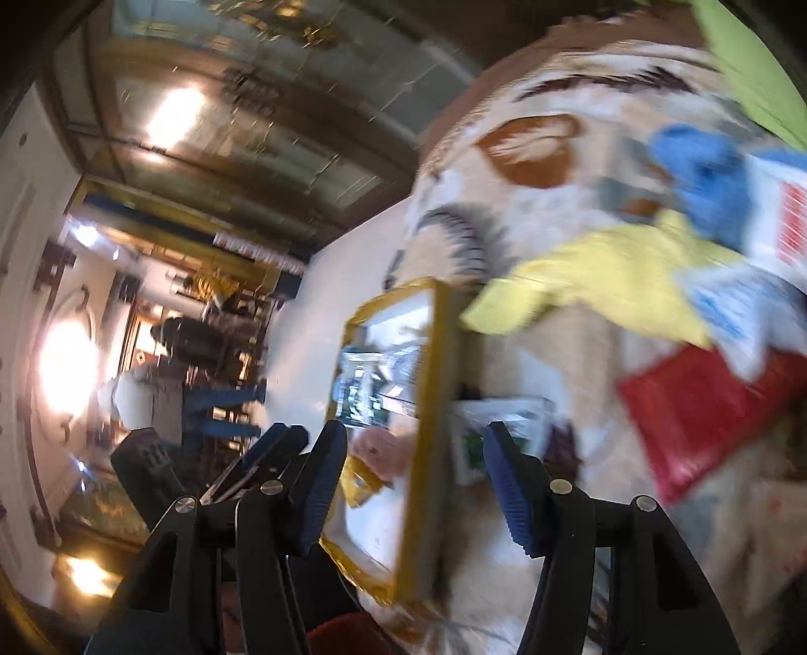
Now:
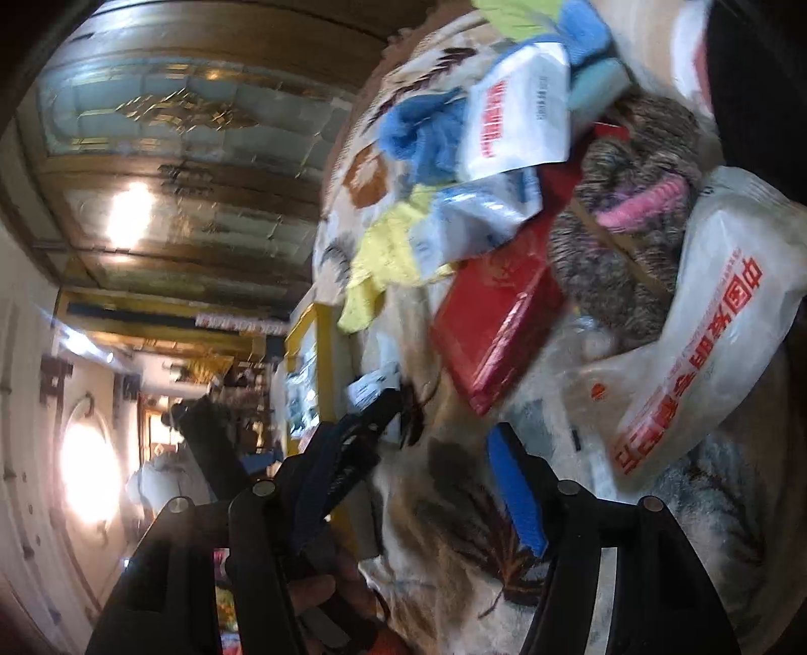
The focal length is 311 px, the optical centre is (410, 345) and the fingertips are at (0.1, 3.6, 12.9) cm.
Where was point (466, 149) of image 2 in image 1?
[754, 230]
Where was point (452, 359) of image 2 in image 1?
[659, 436]
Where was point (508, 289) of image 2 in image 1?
[752, 395]
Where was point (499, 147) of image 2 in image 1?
[796, 260]
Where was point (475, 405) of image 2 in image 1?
[671, 492]
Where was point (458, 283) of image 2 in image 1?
[691, 355]
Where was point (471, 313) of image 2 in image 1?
[704, 399]
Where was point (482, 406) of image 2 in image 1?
[677, 495]
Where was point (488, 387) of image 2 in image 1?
[694, 480]
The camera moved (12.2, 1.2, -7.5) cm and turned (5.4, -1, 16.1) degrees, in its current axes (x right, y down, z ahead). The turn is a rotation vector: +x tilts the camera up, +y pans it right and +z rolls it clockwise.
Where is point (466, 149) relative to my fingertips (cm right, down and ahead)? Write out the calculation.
In image 1: (754, 230)
Lens distortion: too large to triangulate
Depth by eye ≈ 14.7 cm
Right of the camera ≈ 3.1 cm
Down from the camera ≈ -11.0 cm
From the fingertips = (right, down, depth) - fingertips = (3.1, -11.0, 14.7) - (0.1, 3.6, 12.9) = (3.0, -14.6, 1.8) cm
Between the fingers? no
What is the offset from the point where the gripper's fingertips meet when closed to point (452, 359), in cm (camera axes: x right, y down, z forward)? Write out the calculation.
In image 1: (659, 436)
Lens distortion: too large to triangulate
Depth by eye ≈ 18.9 cm
Right of the camera = (x - centre x) · depth / focal length = (452 - 410) · 18.9 / 311 = 2.6 cm
Down from the camera = (y - centre y) · depth / focal length = (359 - 345) · 18.9 / 311 = 0.9 cm
From the fingertips = (right, down, depth) - fingertips = (2.6, 0.9, 18.9) - (0.1, 3.6, 12.9) = (2.5, -2.7, 6.0) cm
Between the fingers? no
